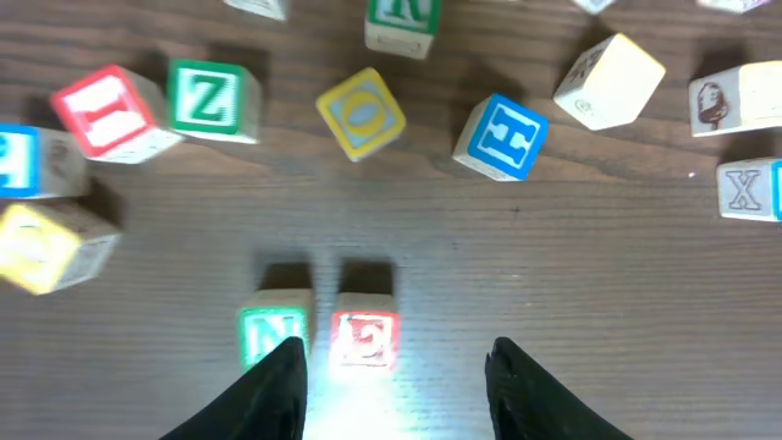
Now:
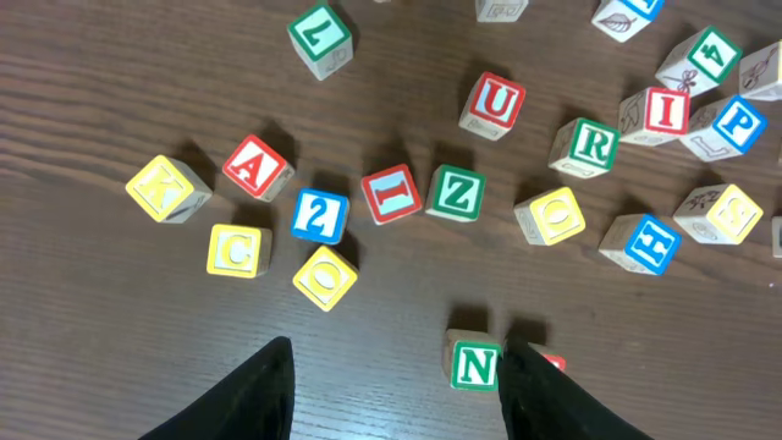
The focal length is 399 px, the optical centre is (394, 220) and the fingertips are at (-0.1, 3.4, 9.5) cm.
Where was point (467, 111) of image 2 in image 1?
out of view
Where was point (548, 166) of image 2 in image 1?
[366, 48]
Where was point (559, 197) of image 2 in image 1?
[361, 86]
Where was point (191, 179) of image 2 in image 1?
out of view
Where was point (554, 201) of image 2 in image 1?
[354, 92]
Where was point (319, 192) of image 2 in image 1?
out of view
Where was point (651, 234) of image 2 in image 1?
[506, 122]
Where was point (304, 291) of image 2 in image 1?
[5, 271]
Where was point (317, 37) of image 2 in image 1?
out of view
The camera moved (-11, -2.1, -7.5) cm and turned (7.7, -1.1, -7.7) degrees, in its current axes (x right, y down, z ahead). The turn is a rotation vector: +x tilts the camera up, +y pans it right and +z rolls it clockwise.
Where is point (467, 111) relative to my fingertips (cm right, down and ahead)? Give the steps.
In image 1: out of view, so can't triangulate
Depth by eye ≈ 25.9 cm
Right of the camera = (x - centre x) * depth / focal length = (467 - 394) * 25.9 / 399 = 4.7 cm
Down from the camera = (y - centre y) * depth / focal length = (111 - 220) * 25.9 / 399 = -7.1 cm
From the fingertips = (right, down, depth) - fingertips = (4.7, -7.1, 25.9) - (-0.1, 3.4, 9.5) = (4.8, -10.5, 16.4) cm
Between the fingers? no
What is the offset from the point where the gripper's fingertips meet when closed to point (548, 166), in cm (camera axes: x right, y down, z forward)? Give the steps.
In image 1: (366, 48)
Lens distortion: small
With the camera's turn undone = (366, 48) rotated by (-7.7, 1.1, 7.7) degrees = (393, 107)
Shift in x = 393 - 548 = -155 px
Pixels from centre = 393 - 394 = -1 px
Depth = (focal length * move right - pixels from centre * move ahead) / shift = (399 * (-11) - (-1) * (-7.5)) / (-155) = (-4389 - 7.5) / (-155) = -4396.5 / (-155) = 28.4 cm
Right of the camera = (x - centre x) * depth / focal length = (548 - 394) * 28.4 / 399 = 11.0 cm
Down from the camera = (y - centre y) * depth / focal length = (166 - 220) * 28.4 / 399 = -3.8 cm
From the fingertips = (right, down, depth) - fingertips = (11.0, -3.8, 28.4) - (-0.1, 3.4, 9.5) = (11.1, -7.2, 18.9) cm
Between the fingers? no
